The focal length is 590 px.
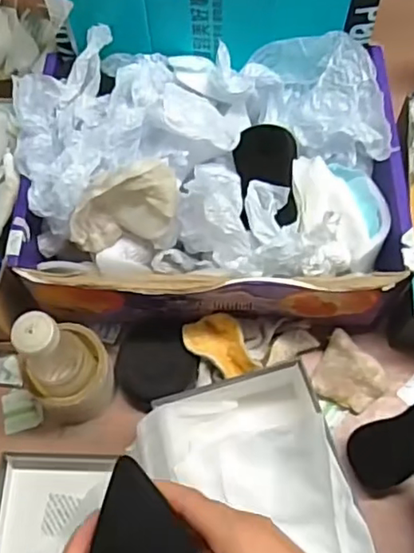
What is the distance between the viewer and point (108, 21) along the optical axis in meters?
0.653

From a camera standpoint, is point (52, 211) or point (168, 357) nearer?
point (52, 211)

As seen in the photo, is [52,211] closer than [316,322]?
Yes

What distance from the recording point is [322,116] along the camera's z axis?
0.628 metres

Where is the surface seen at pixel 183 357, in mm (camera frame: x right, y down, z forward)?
(-26, 87, 655)

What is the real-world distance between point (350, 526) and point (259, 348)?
0.204m

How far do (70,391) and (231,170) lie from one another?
287 millimetres

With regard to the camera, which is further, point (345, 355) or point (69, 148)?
point (345, 355)

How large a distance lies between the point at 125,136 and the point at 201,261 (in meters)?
0.156

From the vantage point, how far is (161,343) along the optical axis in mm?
651

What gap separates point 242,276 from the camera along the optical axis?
58.3cm

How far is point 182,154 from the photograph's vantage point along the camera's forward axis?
24.06 inches

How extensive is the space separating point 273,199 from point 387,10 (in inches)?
28.92

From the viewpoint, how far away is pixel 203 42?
2.170 ft

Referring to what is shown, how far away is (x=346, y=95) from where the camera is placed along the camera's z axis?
615 mm

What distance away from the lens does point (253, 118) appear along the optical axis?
2.224 ft

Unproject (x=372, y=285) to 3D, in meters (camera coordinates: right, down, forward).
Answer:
(0.156, 0.008, 0.571)

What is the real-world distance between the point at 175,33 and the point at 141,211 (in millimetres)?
222

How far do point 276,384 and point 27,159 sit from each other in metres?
0.362

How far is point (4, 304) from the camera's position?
2.040ft

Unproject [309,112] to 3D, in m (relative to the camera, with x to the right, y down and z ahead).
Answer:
(0.110, -0.176, 0.635)
